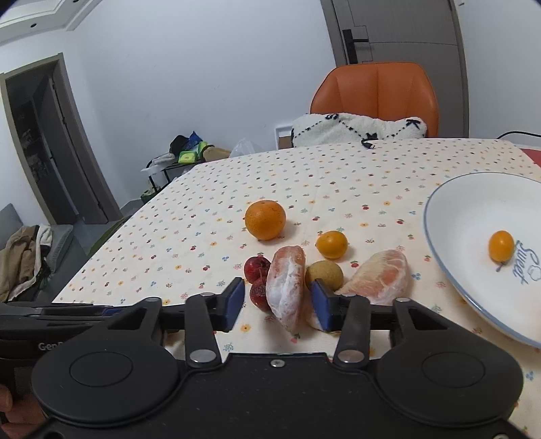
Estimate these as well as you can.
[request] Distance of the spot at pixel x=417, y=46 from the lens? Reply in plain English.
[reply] 109.2 centimetres from the camera.
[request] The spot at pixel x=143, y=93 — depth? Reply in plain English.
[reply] Close to 171.2 centimetres.
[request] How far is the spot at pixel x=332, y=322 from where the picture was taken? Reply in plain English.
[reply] Looks like 9.3 centimetres.
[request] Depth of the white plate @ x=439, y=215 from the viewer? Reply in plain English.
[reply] It's about 17.6 centimetres away.
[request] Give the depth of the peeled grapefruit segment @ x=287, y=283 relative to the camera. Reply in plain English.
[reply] The camera is 15.7 centimetres from the peeled grapefruit segment @ x=287, y=283.
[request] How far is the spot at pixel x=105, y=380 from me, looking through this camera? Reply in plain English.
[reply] Its depth is about 3.9 centimetres.
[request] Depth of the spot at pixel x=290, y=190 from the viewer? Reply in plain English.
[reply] Approximately 34.0 centimetres.
